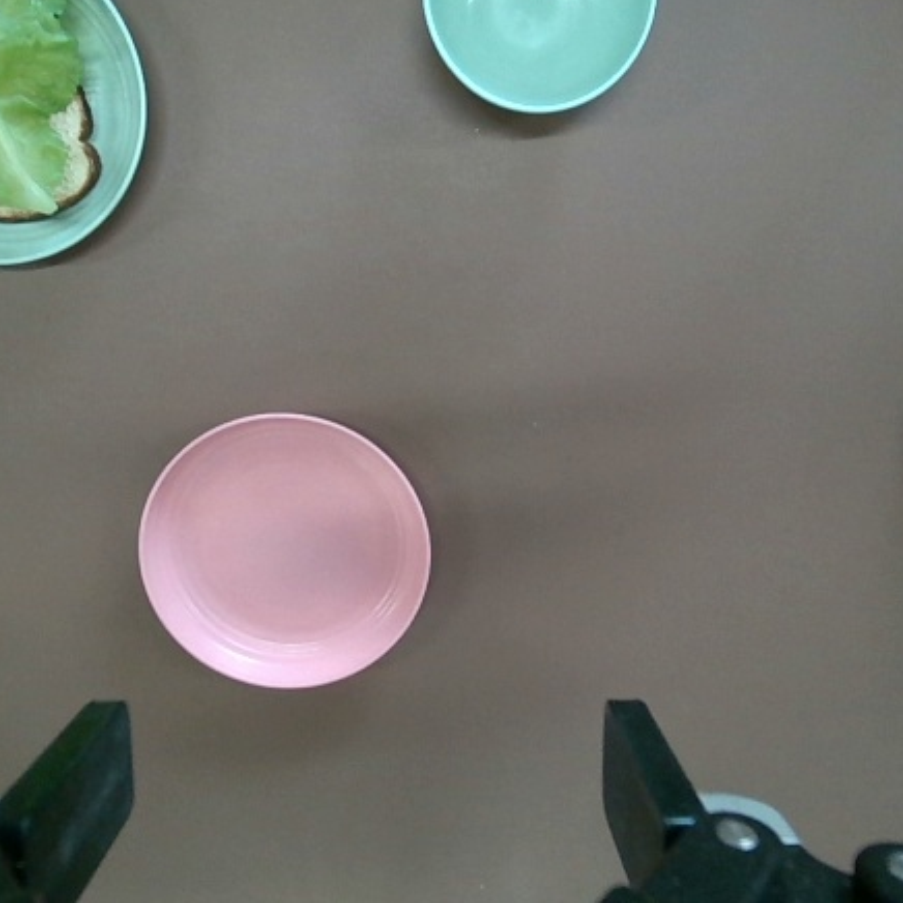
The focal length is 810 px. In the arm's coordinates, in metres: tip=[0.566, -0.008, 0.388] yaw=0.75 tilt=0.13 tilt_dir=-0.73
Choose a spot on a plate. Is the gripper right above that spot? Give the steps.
Plate: pixel (282, 535)
Spot straight below the gripper: (398, 380)
Offset right in the image ≈ -0.085 m
Offset up in the image ≈ -0.110 m
Image right, in the arm's axes = (cos(yaw), sin(yaw)) = (cos(0.75), sin(0.75)) = (0.732, 0.682)
Image up, in the arm's axes = (-sin(yaw), cos(yaw)) = (-0.682, 0.732)
Move = offset right * image right + offset up * image up = -0.085 * (0.732, 0.682) + (-0.110) * (-0.682, 0.732) = (0.013, -0.138) m
New position = tip + move = (0.566, -0.008) + (0.013, -0.138) = (0.579, -0.146) m
Distance to move = sqrt(0.013^2 + (-0.138)^2) = 0.139 m
Lined up (within 0.02 m)? 0.139 >= 0.02, so no
